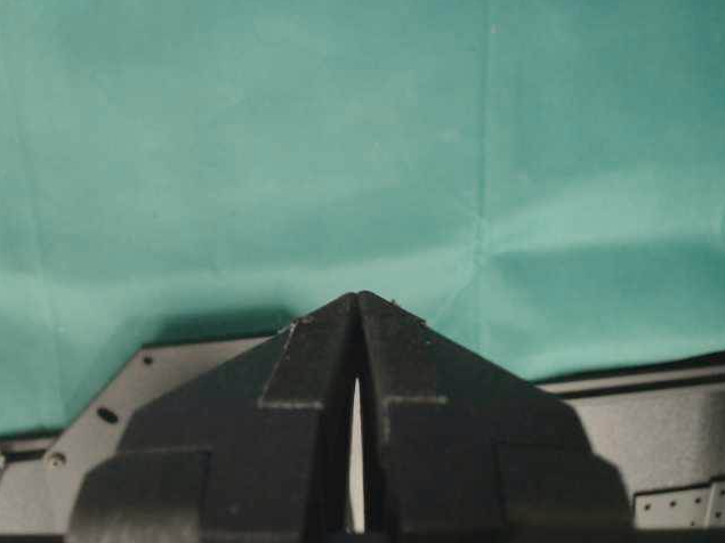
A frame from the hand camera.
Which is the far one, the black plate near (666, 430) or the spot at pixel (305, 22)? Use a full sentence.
Checking the black plate near (666, 430) against the spot at pixel (305, 22), the farther from the camera turns out to be the black plate near (666, 430).
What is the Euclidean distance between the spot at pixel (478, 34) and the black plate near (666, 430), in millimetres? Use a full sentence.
Measured point to point, the spot at pixel (478, 34) and the black plate near (666, 430) are 289 mm apart.
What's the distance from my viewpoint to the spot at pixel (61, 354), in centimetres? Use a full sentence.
The range from the camera to the spot at pixel (61, 354) is 38.2 cm.
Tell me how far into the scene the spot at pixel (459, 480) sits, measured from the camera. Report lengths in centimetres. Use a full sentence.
From where the picture was taken, the spot at pixel (459, 480) is about 7.5 cm away.
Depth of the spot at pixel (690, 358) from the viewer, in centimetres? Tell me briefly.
The depth of the spot at pixel (690, 358) is 47.2 cm.
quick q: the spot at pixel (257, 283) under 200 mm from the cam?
No.
